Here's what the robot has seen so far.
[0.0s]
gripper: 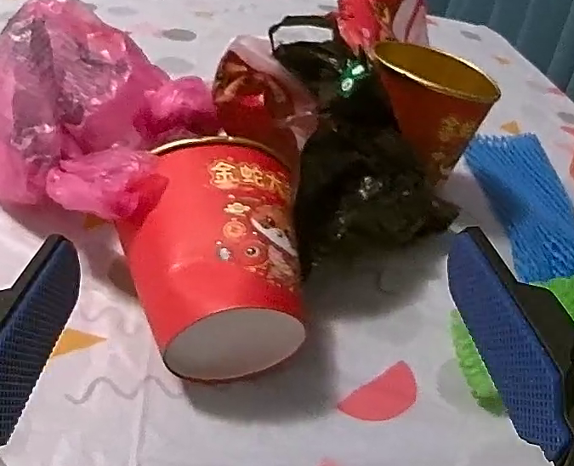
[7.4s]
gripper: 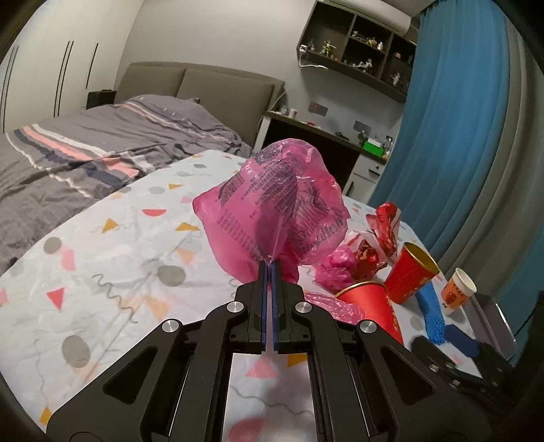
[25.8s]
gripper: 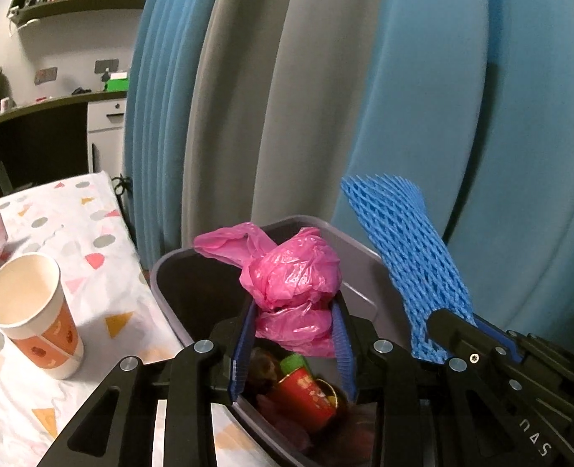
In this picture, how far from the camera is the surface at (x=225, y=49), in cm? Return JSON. {"value_cm": 27.1}
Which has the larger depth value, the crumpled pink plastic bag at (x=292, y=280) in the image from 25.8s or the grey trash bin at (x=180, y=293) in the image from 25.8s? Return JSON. {"value": "grey trash bin"}
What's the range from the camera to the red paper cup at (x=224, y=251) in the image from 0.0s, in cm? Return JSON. {"value_cm": 17.3}
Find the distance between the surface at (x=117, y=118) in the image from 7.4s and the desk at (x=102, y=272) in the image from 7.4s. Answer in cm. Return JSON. {"value_cm": 150.5}
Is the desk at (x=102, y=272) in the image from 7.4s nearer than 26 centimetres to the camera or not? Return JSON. {"value": true}
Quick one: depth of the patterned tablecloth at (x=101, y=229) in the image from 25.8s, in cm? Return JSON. {"value_cm": 27.8}
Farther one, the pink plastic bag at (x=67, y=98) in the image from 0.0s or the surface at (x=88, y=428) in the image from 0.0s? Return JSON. {"value": "pink plastic bag at (x=67, y=98) in the image from 0.0s"}
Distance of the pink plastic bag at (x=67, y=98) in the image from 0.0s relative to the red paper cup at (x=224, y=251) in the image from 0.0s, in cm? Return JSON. {"value_cm": 11.4}
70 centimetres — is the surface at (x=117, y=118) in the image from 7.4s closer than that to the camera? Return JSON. {"value": false}
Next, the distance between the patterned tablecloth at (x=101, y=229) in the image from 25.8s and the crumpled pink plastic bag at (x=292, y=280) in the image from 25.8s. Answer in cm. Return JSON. {"value_cm": 30.8}
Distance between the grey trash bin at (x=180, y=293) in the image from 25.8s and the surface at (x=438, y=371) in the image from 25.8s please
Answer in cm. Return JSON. {"value_cm": 20.3}
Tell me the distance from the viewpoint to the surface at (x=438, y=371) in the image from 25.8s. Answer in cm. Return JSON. {"value_cm": 6.5}
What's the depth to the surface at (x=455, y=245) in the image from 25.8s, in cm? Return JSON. {"value_cm": 22.9}
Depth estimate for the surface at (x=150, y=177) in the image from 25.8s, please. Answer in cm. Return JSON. {"value_cm": 62.2}
